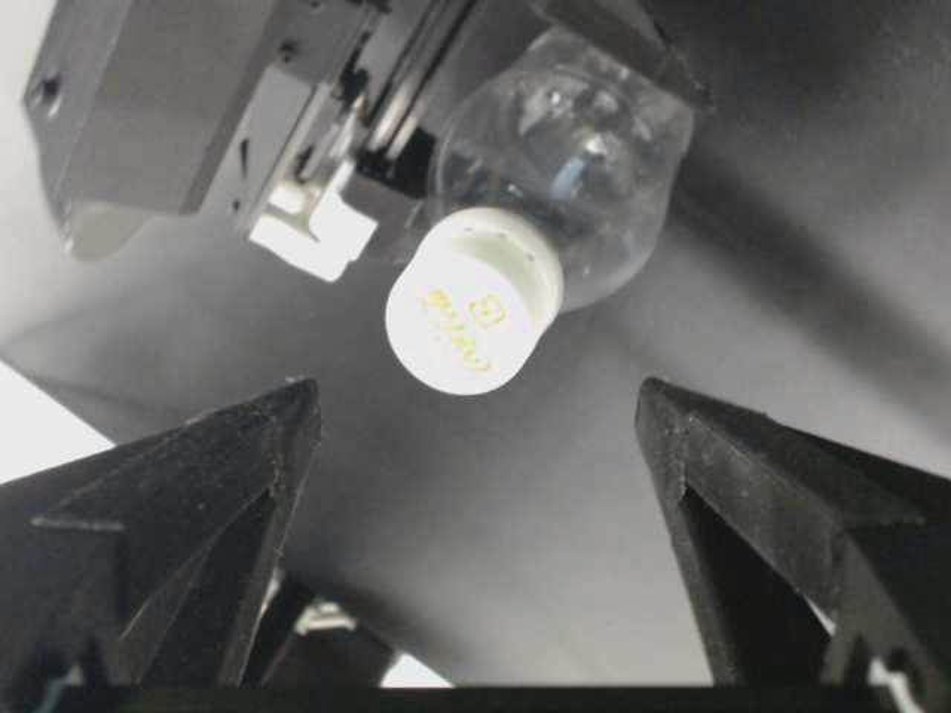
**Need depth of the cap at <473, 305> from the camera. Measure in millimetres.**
194

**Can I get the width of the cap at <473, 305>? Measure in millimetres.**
31

